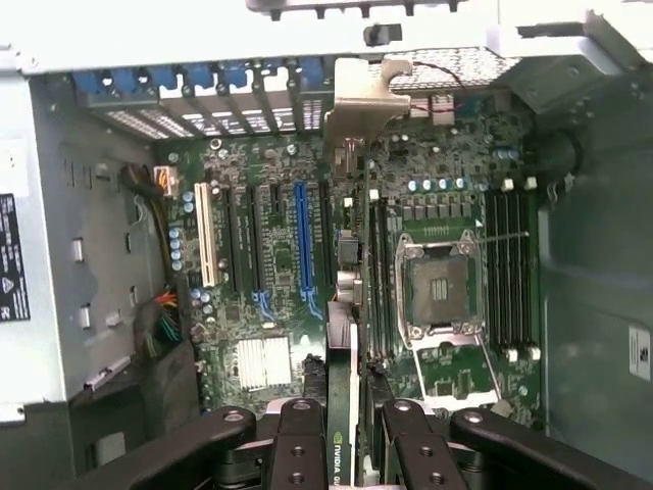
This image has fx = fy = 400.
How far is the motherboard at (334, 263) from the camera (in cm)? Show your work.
Real size: about 31.6 cm
Opposite edges: (172, 267), (535, 259)
Apparent size = sqrt((535 - 172)^2 + (267 - 259)^2) = 363 px
Distance from the camera = focal length * real size / apparent size = 400 * 31.6 / 363 = 34.8 cm
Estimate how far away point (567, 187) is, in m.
0.310
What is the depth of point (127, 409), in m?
0.231
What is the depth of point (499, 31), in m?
0.207
